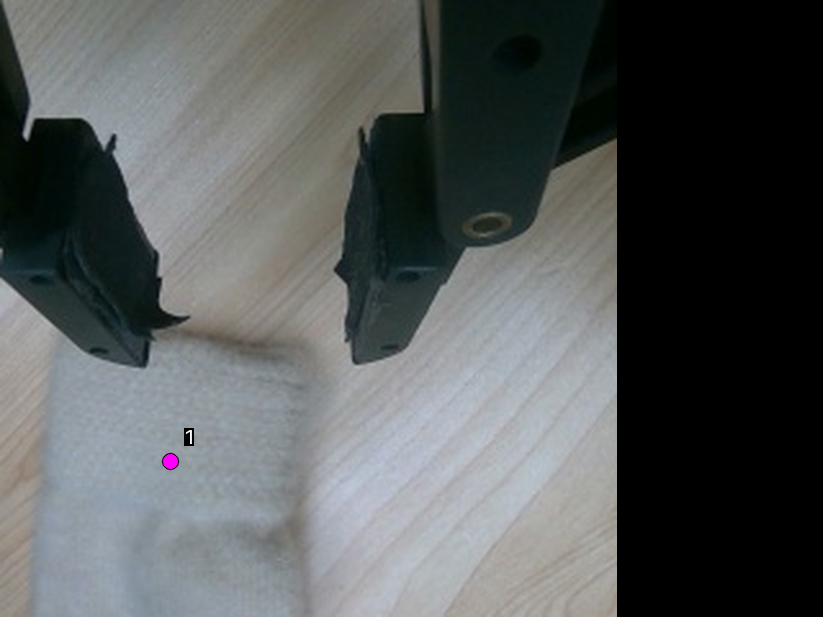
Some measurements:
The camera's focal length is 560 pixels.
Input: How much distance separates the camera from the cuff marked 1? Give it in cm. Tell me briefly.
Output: It's roughly 17.6cm from the lens.
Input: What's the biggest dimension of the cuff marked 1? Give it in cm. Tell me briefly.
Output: 7.9cm, roughly.
